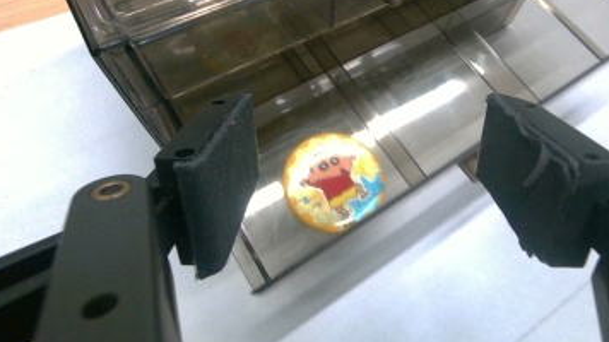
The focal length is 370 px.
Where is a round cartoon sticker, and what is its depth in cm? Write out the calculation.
Location: (332, 173)
Opposite edges: (292, 209), (370, 152)
Size in pixels = √((370 - 292)² + (209 - 152)²) = 97 px
Real size ≈ 4.2 cm
Depth = focal length · real size / size in pixels = 370 · 4.2 / 97 = 16.0 cm
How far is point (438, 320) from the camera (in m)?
0.173
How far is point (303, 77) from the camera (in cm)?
22.6
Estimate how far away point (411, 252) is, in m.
0.187
